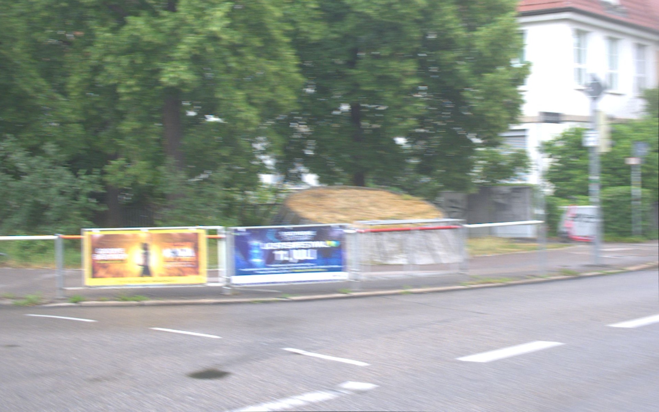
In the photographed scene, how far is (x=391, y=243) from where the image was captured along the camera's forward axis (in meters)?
23.3

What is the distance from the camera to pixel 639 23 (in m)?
53.1

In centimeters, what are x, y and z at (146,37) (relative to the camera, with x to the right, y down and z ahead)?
(-347, -313, 2260)

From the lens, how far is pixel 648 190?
3344 centimetres

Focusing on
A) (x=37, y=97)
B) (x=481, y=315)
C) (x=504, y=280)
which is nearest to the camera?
(x=481, y=315)

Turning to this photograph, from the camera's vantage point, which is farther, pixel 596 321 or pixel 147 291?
pixel 147 291

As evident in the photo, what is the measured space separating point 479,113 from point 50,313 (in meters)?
18.0

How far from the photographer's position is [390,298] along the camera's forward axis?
17.5 metres

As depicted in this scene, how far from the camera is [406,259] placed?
23251 millimetres

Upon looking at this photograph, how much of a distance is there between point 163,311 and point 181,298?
1785mm

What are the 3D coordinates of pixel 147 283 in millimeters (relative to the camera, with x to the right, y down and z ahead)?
(-2788, 1257, 18263)

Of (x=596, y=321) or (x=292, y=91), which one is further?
(x=292, y=91)

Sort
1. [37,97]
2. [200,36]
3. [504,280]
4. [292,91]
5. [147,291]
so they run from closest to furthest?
[147,291], [504,280], [200,36], [292,91], [37,97]

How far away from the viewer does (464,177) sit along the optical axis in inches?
1247

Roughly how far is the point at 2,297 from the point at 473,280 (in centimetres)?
756

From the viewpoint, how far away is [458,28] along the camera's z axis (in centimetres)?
3005

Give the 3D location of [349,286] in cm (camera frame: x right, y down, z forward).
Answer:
(35, 132, 1844)

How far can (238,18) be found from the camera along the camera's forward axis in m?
22.0

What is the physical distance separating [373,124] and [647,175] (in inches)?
375

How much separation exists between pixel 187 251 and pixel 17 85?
1392cm

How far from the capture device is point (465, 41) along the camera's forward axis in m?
30.6

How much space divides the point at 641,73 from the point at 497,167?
2154 centimetres

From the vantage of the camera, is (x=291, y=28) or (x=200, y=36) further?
(x=291, y=28)
